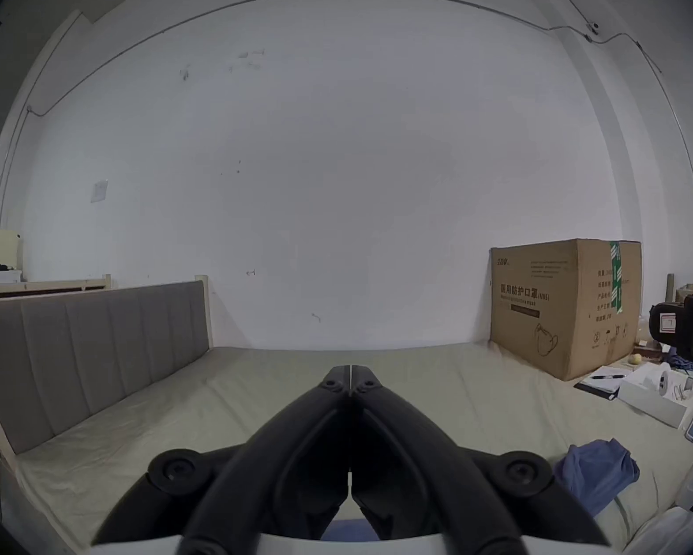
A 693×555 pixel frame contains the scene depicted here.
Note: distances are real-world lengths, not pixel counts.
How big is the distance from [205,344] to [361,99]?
156.9 centimetres

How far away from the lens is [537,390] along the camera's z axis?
60.7 cm

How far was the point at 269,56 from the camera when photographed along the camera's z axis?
1.160m

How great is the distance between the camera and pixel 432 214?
1.194 meters

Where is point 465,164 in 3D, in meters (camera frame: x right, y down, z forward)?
(0.650, -0.606, 1.172)

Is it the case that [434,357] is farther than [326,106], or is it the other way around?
[326,106]

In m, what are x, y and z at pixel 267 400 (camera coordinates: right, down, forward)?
(-0.248, 0.388, 0.708)

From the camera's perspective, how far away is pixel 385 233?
47.41 inches

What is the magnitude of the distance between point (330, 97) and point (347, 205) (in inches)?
26.14

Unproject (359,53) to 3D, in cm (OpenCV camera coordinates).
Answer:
(7.3, -140.5, 115.0)

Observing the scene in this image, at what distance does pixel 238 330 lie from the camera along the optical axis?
4.045ft

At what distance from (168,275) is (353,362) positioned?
112.8 cm

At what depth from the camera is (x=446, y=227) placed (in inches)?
47.07

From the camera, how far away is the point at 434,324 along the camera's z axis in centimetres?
122.0

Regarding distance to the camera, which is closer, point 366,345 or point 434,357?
point 434,357

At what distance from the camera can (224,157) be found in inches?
46.98

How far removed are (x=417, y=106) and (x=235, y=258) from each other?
4.287ft

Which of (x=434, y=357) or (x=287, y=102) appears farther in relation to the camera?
(x=287, y=102)

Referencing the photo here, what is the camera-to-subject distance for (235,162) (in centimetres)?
119.5

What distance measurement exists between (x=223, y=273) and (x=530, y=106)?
2.212 metres

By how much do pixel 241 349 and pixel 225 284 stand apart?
1.153ft
